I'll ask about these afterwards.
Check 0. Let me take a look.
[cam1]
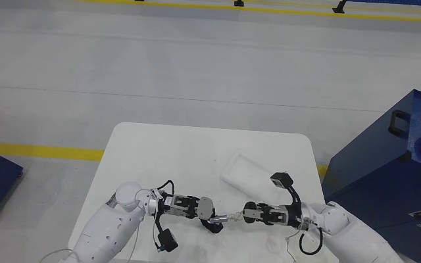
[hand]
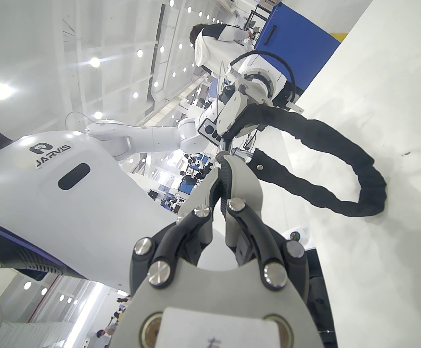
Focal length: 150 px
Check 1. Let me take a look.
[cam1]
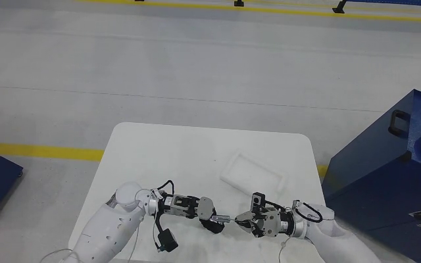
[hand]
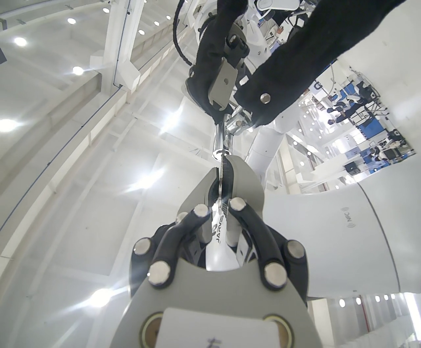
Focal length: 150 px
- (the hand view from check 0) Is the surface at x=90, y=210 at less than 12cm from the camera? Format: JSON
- {"estimate": false}
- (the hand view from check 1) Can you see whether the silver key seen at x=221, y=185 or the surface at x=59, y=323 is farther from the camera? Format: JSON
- {"estimate": "surface at x=59, y=323"}
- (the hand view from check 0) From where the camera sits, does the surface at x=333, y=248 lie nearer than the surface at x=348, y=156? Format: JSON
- {"estimate": false}
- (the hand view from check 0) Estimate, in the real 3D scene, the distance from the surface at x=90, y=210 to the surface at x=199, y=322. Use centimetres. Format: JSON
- {"estimate_cm": 31.9}
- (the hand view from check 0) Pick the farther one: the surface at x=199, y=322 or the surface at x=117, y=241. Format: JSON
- {"estimate": "surface at x=117, y=241"}
